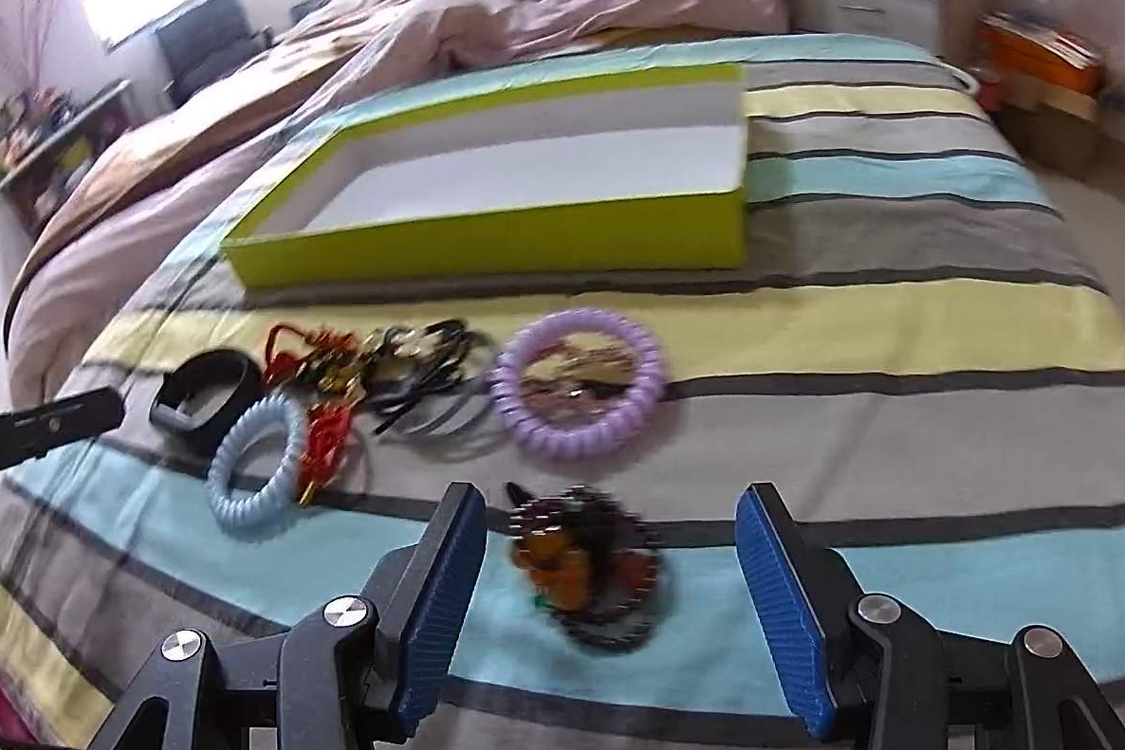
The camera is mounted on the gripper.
how wide the brown hair clip at (588, 569) is? Reply in plain English.
I'd estimate 3.5 centimetres.
Out of the green box at (517, 242) and the brown hair clip at (588, 569), which one is the farther away? Reply in plain English.
The green box is the more distant one.
